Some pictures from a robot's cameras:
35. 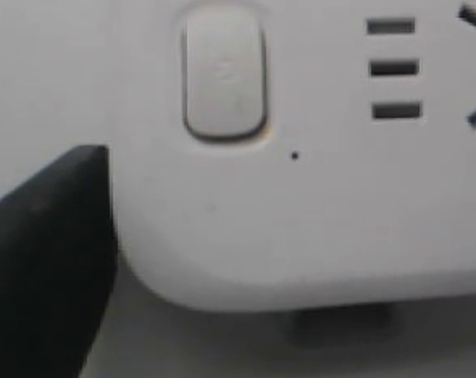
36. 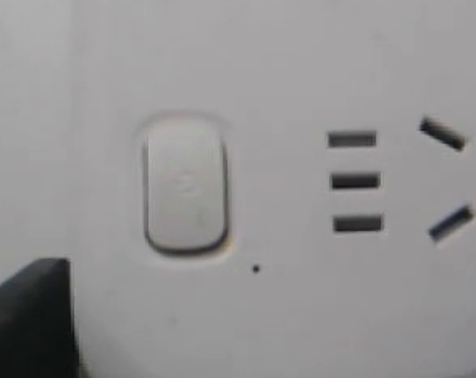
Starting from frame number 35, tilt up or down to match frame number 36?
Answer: up
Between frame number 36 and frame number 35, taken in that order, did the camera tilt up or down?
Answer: down
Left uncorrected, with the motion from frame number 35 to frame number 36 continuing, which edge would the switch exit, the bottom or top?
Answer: bottom
